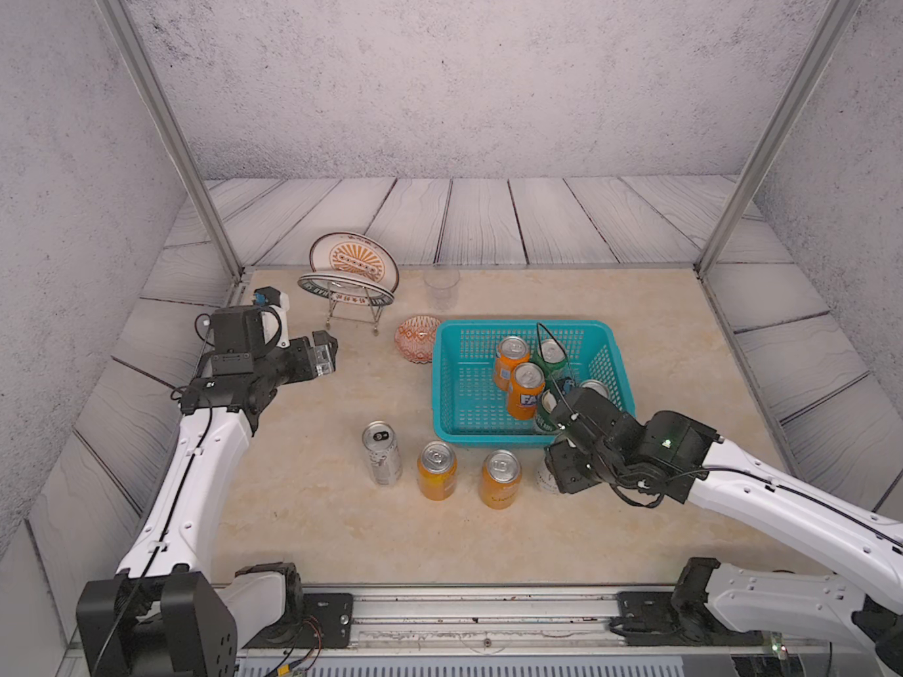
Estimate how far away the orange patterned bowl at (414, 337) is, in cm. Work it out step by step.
True span ≈ 10.3 cm
Endpoints: (410, 361), (419, 313)
Span in the image = √((419 − 410)² + (361 − 313)²) = 49 px
Focal length ≈ 500 px
Depth = focal length × true span / span in the image = 500 × 10.3 / 49 = 105.1 cm
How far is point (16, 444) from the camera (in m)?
0.631
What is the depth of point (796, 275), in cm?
95.0
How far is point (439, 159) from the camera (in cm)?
104.0
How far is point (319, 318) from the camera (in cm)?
113.2
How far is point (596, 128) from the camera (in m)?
0.990
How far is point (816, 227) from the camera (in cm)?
90.1
